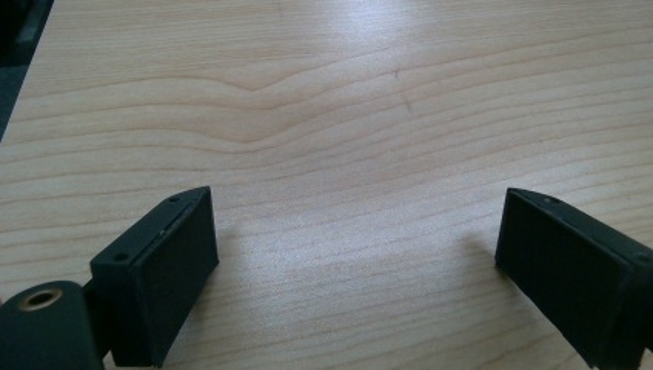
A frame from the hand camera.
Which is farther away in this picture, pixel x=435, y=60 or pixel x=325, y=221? pixel x=435, y=60
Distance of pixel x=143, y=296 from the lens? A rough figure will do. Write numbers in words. six centimetres
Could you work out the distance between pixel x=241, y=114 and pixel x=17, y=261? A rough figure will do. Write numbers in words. eight centimetres
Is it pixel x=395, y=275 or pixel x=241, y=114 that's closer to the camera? pixel x=395, y=275
